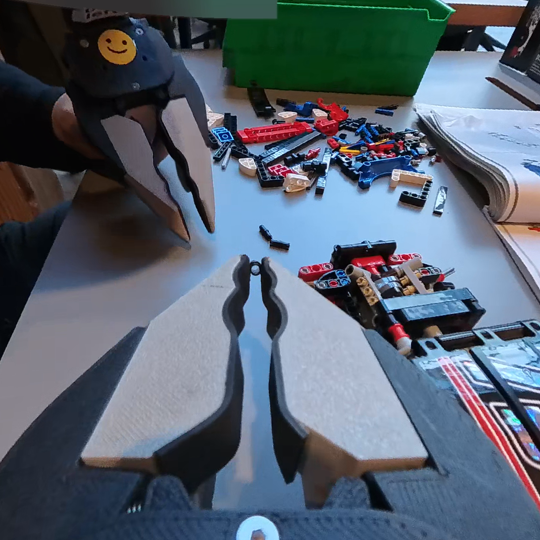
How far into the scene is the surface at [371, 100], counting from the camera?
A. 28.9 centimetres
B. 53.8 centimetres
B
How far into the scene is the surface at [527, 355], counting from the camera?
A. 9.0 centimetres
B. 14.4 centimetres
B
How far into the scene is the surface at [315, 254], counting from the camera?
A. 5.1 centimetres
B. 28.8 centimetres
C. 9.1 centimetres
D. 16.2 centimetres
B
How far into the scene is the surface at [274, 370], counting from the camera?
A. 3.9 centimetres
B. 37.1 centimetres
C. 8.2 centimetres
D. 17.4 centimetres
C
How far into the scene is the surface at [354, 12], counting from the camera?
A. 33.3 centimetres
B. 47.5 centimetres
B
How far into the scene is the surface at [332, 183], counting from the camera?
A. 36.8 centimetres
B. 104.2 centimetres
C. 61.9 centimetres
A
